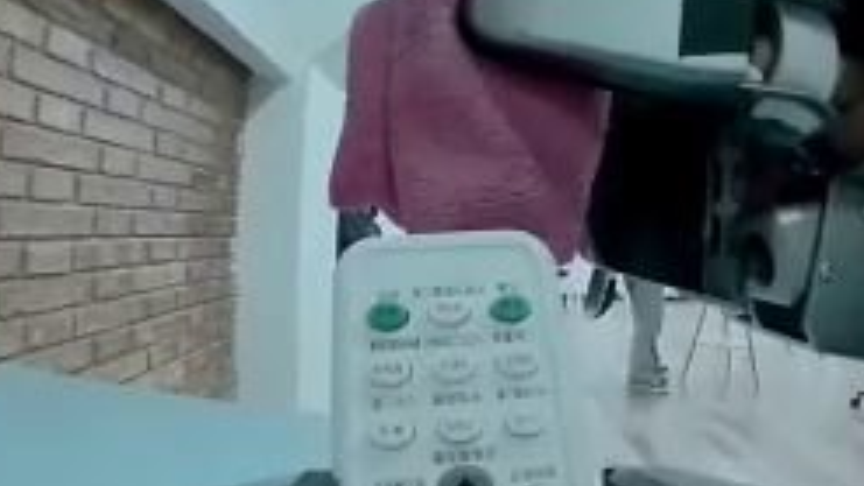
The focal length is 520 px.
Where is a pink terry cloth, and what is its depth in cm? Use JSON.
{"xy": [459, 141], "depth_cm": 13.5}
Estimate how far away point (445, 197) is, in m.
0.13
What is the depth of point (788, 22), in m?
0.13
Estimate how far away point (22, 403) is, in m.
0.49
